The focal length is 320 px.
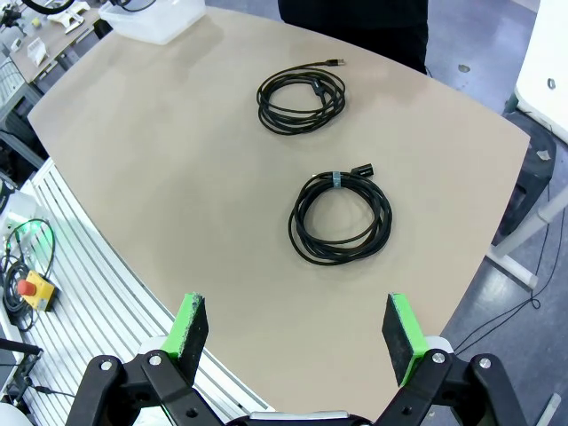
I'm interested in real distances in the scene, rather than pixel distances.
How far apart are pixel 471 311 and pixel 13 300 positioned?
1.615 meters

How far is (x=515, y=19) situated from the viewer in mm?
1811

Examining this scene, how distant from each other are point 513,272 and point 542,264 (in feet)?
0.654

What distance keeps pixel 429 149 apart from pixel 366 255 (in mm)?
208

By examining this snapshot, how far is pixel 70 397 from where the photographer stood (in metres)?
0.540

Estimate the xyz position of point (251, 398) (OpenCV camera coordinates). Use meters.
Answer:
(-0.059, 0.308, 0.497)

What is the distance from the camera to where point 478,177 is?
1.421ft

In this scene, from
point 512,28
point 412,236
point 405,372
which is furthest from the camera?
point 512,28

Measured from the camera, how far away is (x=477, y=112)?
1.570 ft

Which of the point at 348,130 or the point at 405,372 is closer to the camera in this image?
the point at 405,372

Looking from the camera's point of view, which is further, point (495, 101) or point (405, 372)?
point (495, 101)

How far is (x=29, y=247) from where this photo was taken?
0.723 m

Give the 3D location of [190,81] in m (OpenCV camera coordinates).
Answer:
(-0.205, -0.299, 0.625)

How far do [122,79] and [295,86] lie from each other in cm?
46.2

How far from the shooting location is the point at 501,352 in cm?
103.4

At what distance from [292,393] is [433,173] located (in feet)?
1.219

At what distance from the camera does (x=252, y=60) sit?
0.615m

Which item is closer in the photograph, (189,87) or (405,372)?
(405,372)

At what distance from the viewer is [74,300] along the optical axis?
24.98 inches

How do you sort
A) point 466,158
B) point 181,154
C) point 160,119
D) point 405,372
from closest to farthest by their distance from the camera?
point 405,372, point 466,158, point 181,154, point 160,119

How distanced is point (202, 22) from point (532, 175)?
116.2 centimetres

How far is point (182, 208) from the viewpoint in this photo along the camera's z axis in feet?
1.640

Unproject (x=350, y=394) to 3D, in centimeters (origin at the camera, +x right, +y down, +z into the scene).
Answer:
(8.0, 21.6, 35.3)
